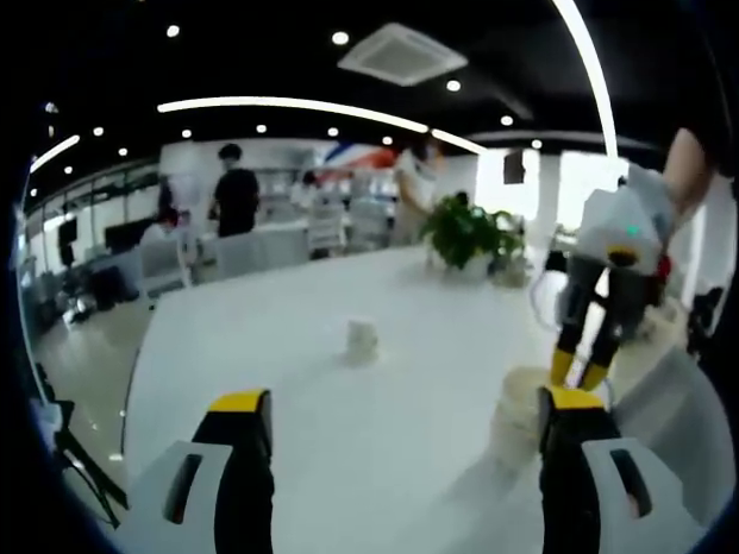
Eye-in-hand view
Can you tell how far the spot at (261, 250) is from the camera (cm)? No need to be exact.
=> 107 cm
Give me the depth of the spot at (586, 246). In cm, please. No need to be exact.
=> 14 cm
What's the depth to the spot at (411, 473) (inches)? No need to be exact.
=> 9 in
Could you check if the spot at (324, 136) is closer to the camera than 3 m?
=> no
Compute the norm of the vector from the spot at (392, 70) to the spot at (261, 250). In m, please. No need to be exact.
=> 2.27 m
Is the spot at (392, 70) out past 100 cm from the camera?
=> yes
